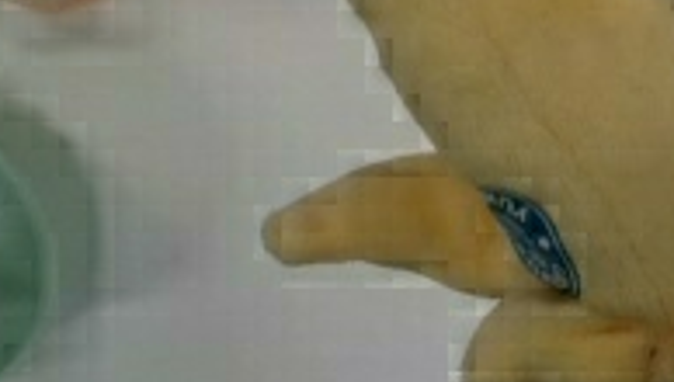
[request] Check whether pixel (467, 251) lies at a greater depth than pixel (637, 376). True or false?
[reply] True
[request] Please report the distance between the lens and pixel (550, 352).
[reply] About 14.8 cm.
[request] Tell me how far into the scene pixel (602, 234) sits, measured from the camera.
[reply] It's 14.7 cm away.
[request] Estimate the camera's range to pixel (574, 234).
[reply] Approximately 14.9 cm.
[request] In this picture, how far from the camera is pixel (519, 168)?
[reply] Maybe 15.1 cm.
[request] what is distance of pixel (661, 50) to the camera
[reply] Its depth is about 14.6 cm.
